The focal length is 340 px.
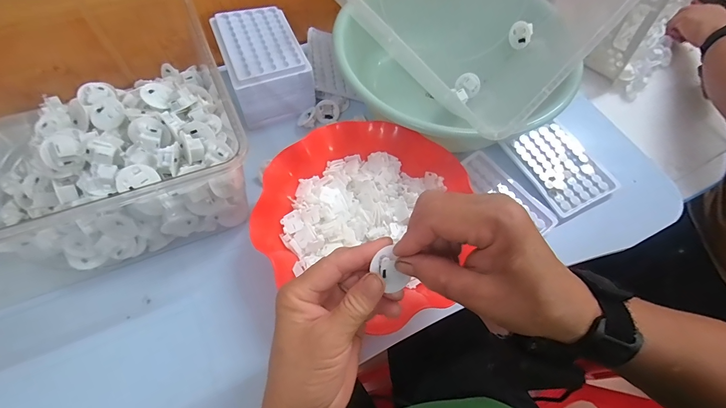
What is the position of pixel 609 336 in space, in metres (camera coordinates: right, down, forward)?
(0.142, 0.076, 0.194)

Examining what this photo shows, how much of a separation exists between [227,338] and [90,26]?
1.342 ft

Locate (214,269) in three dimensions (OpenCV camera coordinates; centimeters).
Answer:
(-16.2, 7.1, 36.7)

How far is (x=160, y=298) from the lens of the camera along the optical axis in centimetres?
34.6

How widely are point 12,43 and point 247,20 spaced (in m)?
0.268

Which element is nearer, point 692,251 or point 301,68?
point 301,68

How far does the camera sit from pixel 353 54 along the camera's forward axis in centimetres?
46.9

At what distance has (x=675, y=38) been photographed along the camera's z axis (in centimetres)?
60.5

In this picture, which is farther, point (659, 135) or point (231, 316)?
point (659, 135)

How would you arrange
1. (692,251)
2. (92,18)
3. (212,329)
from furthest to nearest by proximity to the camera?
(692,251), (92,18), (212,329)

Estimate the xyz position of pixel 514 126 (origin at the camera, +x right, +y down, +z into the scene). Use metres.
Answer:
(0.151, -0.077, 0.334)

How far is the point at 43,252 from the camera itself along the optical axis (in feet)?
1.105

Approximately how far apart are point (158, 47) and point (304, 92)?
21.8cm

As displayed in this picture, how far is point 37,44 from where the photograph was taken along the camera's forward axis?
1.333 feet

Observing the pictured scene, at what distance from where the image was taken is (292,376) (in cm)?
20.3

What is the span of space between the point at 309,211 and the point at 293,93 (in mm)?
174

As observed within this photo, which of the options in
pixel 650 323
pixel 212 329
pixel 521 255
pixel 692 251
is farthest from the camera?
pixel 692 251

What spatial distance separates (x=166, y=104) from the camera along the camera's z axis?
0.345 m

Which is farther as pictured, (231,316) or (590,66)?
(590,66)

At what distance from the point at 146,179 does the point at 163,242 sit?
3.43 inches

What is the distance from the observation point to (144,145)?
12.25 inches

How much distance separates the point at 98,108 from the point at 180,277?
0.620ft

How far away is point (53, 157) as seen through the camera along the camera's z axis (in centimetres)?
30.1
